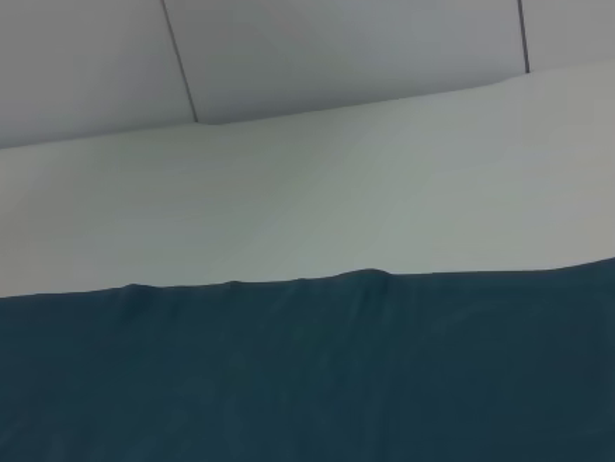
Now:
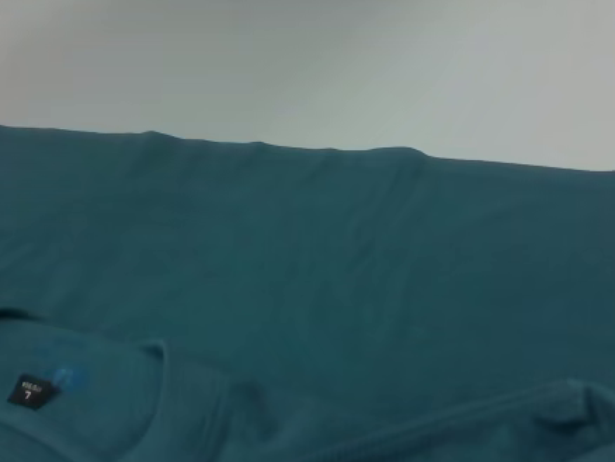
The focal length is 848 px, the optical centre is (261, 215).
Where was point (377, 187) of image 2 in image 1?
[347, 312]
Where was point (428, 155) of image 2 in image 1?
[392, 273]
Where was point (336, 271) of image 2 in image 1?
[316, 404]
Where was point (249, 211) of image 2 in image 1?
[230, 353]
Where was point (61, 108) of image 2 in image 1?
[45, 272]
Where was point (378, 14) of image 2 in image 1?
[334, 136]
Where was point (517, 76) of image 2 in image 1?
[467, 182]
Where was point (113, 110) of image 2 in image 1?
[94, 266]
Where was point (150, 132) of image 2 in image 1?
[132, 285]
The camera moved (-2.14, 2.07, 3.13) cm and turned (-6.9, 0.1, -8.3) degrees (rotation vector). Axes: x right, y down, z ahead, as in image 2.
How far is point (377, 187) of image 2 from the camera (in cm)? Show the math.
In image 1: (347, 312)
Lens distortion: small
With the camera's turn undone = (347, 312) rotated by (6.9, -0.1, 8.3) degrees = (337, 221)
Shift in x = 337 − 377 = -40 px
Pixels from centre = 337 − 261 = 76 px
Depth = (focal length × move right − pixels from centre × move ahead) / shift = (848 × (-2.14) − 76 × 3.13) / (-40) = (-1814.72 − 237.88) / (-40) = -2052.6 / (-40) = 51.3 cm
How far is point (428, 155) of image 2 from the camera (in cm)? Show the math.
In image 1: (392, 273)
Lens distortion: small
With the camera's turn undone = (392, 273) rotated by (6.9, -0.1, 8.3) degrees = (388, 189)
Shift in x = 388 − 428 = -40 px
Pixels from centre = 388 − 261 = 127 px
Depth = (focal length × move right − pixels from centre × move ahead) / shift = (848 × (-2.14) − 127 × 3.13) / (-40) = (-1814.72 − 397.51) / (-40) = -2212.23 / (-40) = 55.3 cm
